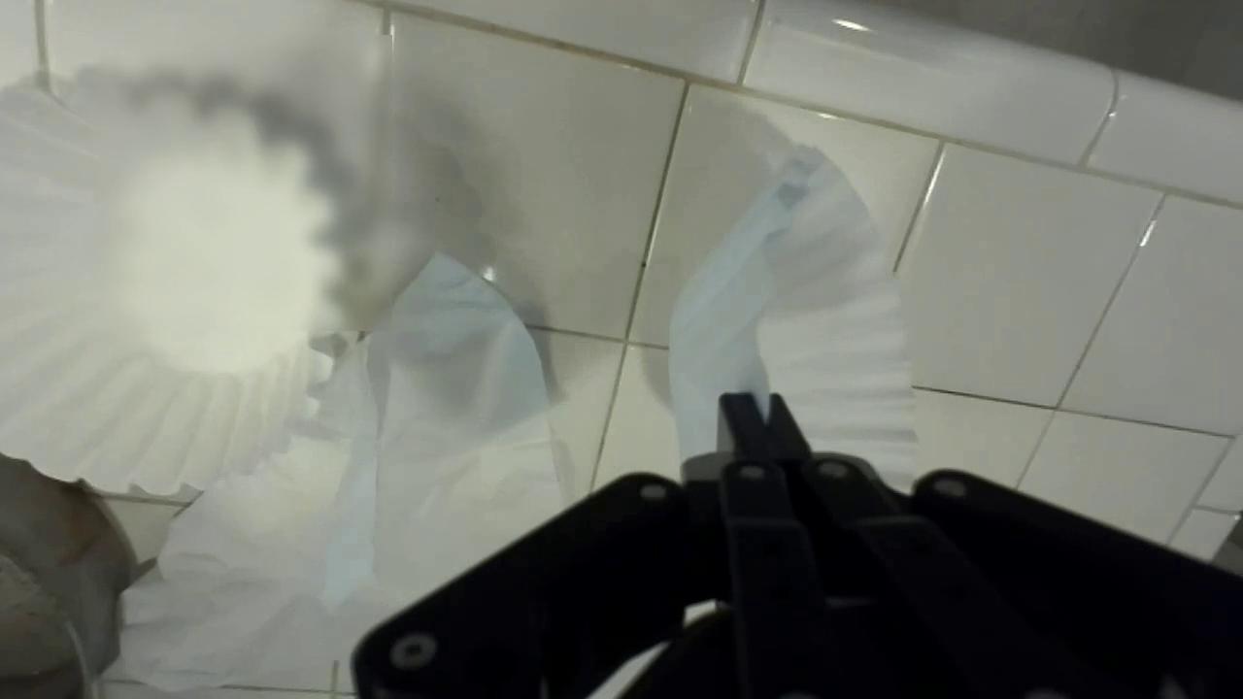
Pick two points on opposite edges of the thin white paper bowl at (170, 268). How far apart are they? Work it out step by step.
Actual size: about 14.9 cm
Opposite edges: (168, 90), (168, 492)
Apparent size = 492 - 90 = 402 px
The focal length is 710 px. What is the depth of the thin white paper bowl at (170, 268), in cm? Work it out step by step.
Depth = focal length * actual size / apparent size = 710 * 14.9 / 402 = 26.3 cm
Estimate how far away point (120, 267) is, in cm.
28.3
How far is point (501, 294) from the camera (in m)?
0.311
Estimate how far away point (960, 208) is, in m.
0.314
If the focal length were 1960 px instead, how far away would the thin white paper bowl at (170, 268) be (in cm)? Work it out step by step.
Depth = focal length * actual size / apparent size = 1960 * 14.9 / 402 = 72.6 cm
